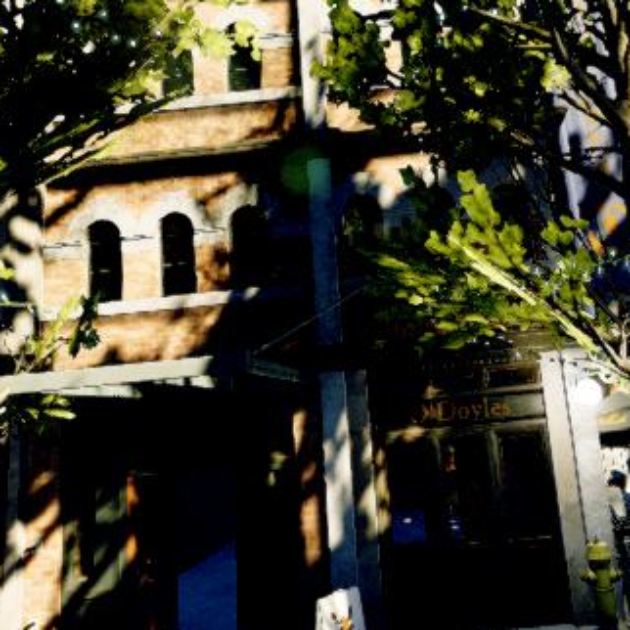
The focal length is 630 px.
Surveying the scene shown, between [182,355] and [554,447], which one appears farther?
[182,355]

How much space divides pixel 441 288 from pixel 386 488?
3744 millimetres

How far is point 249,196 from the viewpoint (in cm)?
861

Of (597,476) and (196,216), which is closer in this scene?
(597,476)

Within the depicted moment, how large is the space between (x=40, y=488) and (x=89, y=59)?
18.7 ft

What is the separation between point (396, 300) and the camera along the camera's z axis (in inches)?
317

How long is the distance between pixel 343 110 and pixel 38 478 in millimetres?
6094

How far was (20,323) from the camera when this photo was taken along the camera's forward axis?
868 centimetres

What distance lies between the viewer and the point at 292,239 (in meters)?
8.44

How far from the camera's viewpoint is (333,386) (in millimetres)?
7901

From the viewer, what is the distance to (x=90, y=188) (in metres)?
9.12

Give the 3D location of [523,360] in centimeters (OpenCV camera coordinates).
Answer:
(268, 57, 771)

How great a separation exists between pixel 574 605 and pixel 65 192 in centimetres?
837

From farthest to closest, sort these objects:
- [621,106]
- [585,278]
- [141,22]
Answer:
[141,22] > [621,106] > [585,278]

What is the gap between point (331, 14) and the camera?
17.4ft

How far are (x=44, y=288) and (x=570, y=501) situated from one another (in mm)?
7271

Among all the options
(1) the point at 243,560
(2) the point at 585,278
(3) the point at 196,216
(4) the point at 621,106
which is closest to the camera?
(2) the point at 585,278

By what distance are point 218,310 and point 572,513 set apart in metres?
5.09

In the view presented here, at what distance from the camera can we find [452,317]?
5355 mm

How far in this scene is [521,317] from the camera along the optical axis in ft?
14.3

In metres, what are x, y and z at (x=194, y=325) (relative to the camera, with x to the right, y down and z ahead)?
(-1.47, 0.09, 8.54)

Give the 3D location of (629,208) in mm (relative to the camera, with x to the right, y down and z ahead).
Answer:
(2603, -887, 4767)

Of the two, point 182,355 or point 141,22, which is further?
point 182,355
